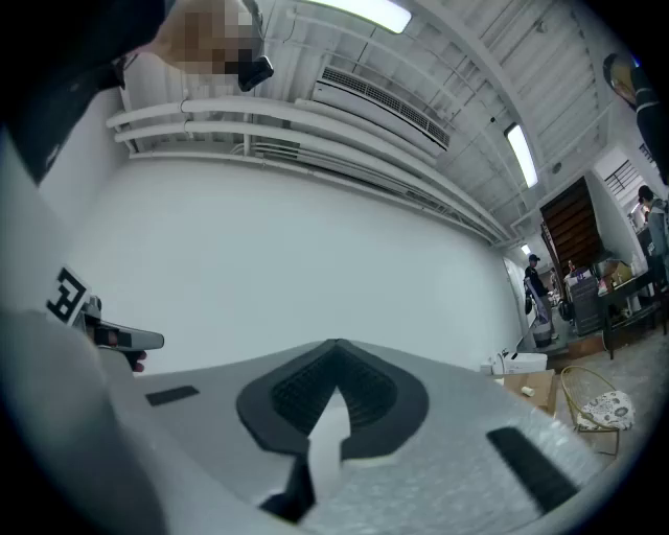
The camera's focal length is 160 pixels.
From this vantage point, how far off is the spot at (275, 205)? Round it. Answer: 111 cm
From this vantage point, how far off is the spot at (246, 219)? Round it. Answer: 98 cm
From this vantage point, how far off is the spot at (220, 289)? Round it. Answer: 75 cm
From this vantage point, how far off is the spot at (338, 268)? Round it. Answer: 107 cm
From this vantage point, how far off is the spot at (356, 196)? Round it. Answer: 149 cm
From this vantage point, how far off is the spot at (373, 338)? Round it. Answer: 95 cm
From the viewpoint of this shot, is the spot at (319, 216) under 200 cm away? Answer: yep
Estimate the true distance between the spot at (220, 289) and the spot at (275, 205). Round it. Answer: 71 cm
